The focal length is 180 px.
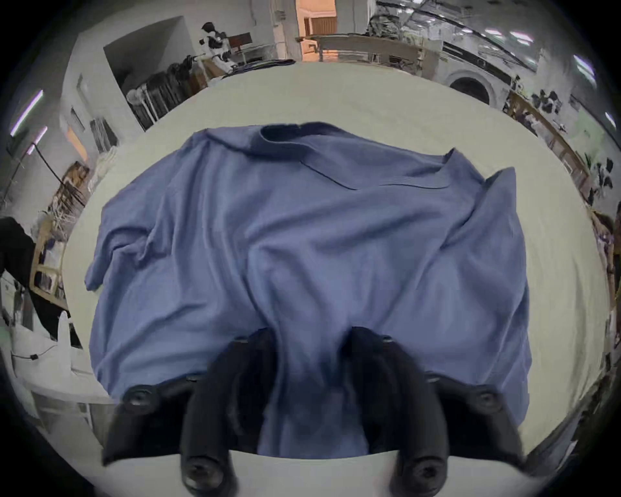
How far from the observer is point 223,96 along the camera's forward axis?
1.088 feet

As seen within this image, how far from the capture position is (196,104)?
338 millimetres
